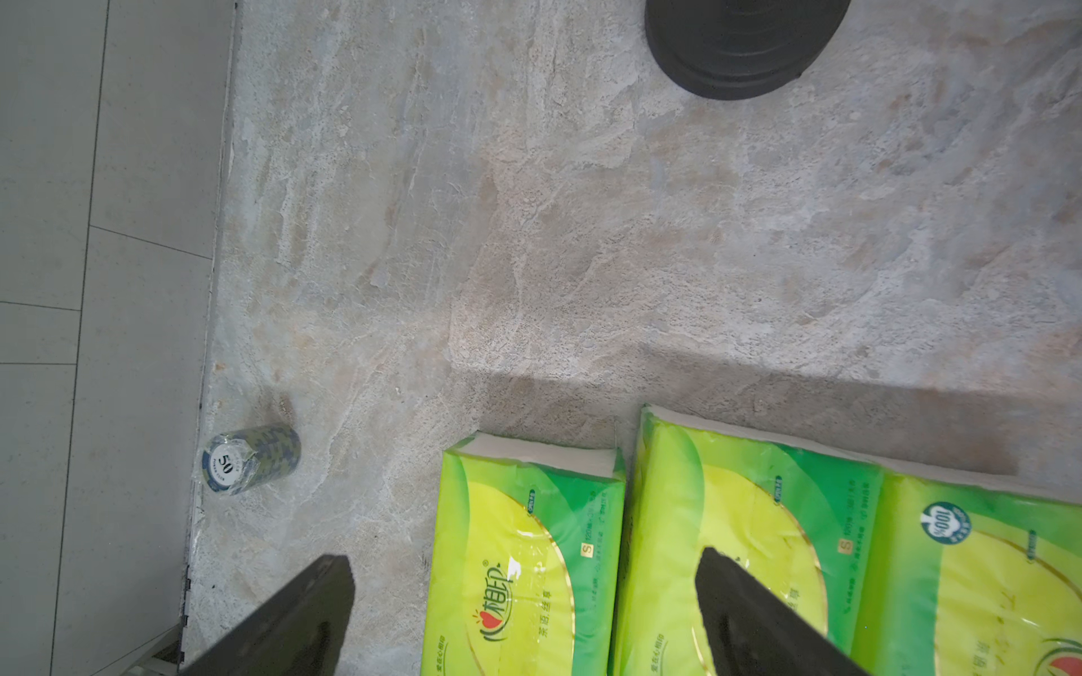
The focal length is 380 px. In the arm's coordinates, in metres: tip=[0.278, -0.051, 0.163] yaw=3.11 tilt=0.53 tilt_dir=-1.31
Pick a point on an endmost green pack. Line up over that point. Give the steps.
Endmost green pack: pixel (531, 501)
Going straight down, the gripper lands at: (557, 474)
Error right in the image ≈ -0.013 m
Error up in the image ≈ -0.012 m
Image right, in the arm's axes = (cos(yaw), sin(yaw)) = (cos(3.11), sin(3.11)) = (-1.000, 0.032)
Image up, in the arm's axes = (-sin(yaw), cos(yaw)) = (-0.032, -1.000)
Move = error right * image right + error up * image up = -0.013 * (-1.000, 0.032) + (-0.012) * (-0.032, -1.000) = (0.013, 0.012) m
Target = tip + move = (0.278, -0.051) + (0.013, 0.012) = (0.291, -0.039) m
Length of the move = sqrt(0.013^2 + 0.012^2) = 0.018 m
Lined up already (within 0.02 m)? 0.018 < 0.02, so yes
